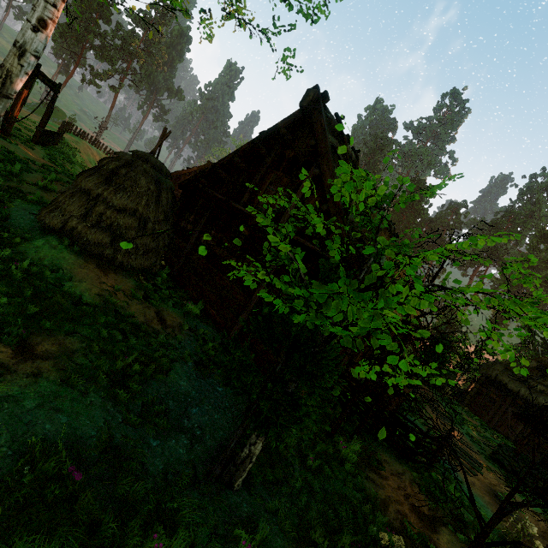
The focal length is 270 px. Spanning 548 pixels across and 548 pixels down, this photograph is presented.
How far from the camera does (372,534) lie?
4426mm

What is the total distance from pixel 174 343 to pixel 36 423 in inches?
129

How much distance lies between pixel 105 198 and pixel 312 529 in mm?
8286

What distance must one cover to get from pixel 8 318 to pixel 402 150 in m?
80.5

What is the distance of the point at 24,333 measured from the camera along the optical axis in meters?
4.36

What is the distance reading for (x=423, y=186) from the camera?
61344mm

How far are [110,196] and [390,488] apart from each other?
9.56 meters

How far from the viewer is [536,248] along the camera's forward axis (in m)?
54.1

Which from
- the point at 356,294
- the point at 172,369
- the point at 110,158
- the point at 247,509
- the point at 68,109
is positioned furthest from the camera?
the point at 68,109

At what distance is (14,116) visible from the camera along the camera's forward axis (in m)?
13.0

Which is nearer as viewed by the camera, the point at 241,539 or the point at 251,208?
the point at 241,539

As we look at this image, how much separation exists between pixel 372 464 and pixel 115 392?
5686 millimetres

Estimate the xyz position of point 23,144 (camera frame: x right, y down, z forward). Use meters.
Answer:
(-12.71, -6.58, 13.91)

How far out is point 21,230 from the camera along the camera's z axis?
6.84m

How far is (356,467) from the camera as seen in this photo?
594 cm

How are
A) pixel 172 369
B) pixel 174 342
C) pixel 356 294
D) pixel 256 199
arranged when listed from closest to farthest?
1. pixel 356 294
2. pixel 172 369
3. pixel 174 342
4. pixel 256 199

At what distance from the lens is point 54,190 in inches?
388

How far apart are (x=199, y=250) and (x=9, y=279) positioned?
5093 millimetres

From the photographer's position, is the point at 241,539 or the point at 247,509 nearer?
the point at 241,539

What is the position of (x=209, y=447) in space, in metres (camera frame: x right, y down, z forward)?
(-1.07, 2.86, 4.53)

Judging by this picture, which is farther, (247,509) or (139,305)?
(139,305)

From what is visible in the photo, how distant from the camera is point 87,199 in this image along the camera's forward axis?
711 centimetres

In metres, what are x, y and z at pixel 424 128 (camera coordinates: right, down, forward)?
(41.65, -40.46, 75.94)
